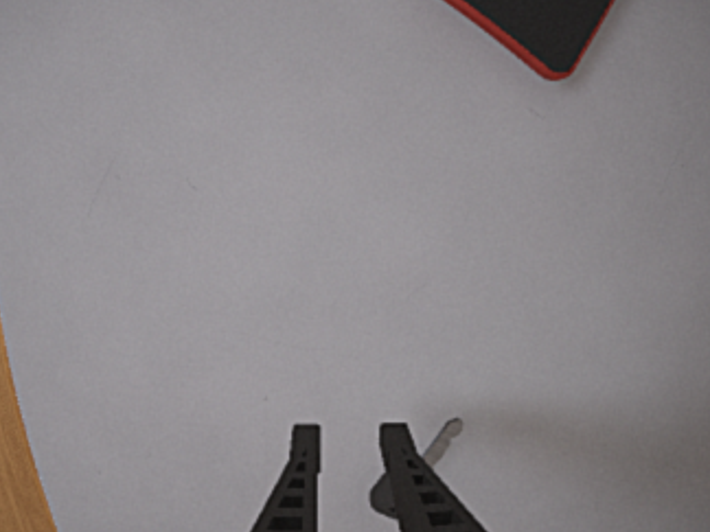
distance camera the surface at column 27, row 373
I need it in centimetres. Format: JSON
Answer:
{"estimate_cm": 17.8}
What distance separates the surface at column 86, row 75 from the camera, in centimetres? Format: JSON
Answer:
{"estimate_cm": 16.0}
Can you tell how far the surface at column 603, row 397 is from the camera, in centimetres? Format: JSON
Answer:
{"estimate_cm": 20.1}
What's the camera's distance to the surface at column 505, row 382, in centimetres? Format: JSON
Answer:
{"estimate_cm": 19.5}
Estimate depth: the surface at column 566, row 220. I need it in centimetres. Format: JSON
Answer:
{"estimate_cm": 18.5}
In this picture, how far from the camera is the surface at column 516, row 342, in centimetres? Format: JSON
Answer:
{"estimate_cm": 19.2}
